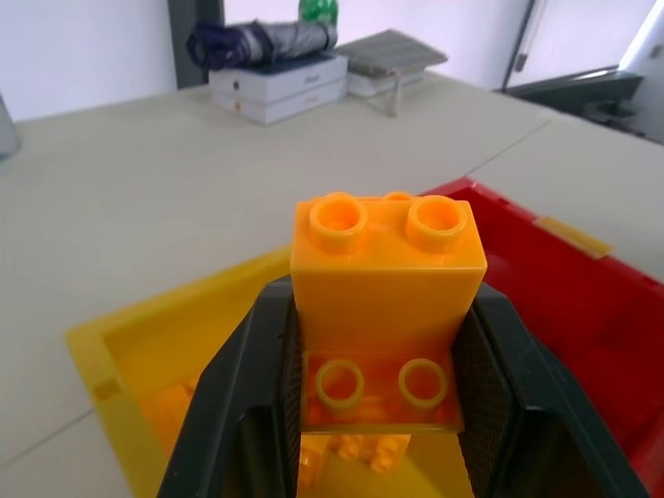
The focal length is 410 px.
Prompt: What depth would a depth sensor at the camera report for the block at <386, 281> in inches?
Response: 2.8 inches

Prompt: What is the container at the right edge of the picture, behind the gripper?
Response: It is a red open-topped bin.

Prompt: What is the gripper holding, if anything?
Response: An orange toy building block

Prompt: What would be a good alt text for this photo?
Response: A black gripper holds an orange toy brick above yellow and red bins on a pale table.

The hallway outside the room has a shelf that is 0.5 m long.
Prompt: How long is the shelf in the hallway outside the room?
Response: 0.5 m

